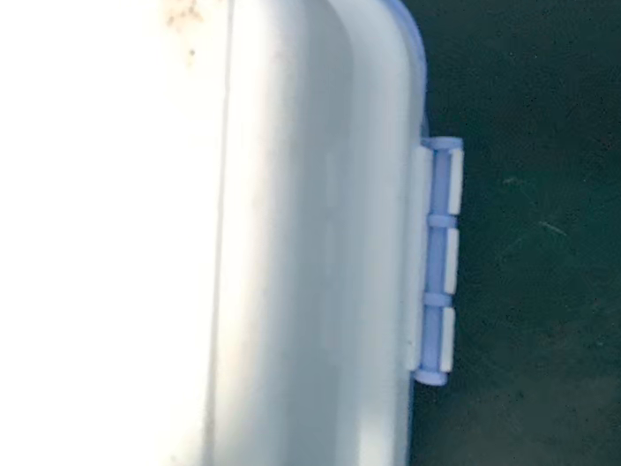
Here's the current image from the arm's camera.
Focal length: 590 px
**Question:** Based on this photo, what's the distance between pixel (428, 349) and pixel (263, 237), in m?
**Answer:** Going straight from pixel (428, 349) to pixel (263, 237) covers 0.05 meters.

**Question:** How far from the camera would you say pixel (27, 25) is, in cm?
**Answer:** The depth of pixel (27, 25) is 10 centimeters.

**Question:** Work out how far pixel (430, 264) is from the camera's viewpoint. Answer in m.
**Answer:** Pixel (430, 264) lies at roughly 0.13 meters from the camera.

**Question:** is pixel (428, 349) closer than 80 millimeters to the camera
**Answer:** No.

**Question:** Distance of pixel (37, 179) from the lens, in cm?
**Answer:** Pixel (37, 179) appears at a camera distance of 10 centimeters.

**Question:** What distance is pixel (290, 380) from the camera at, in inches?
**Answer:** Pixel (290, 380) sits 4 inches from the camera.

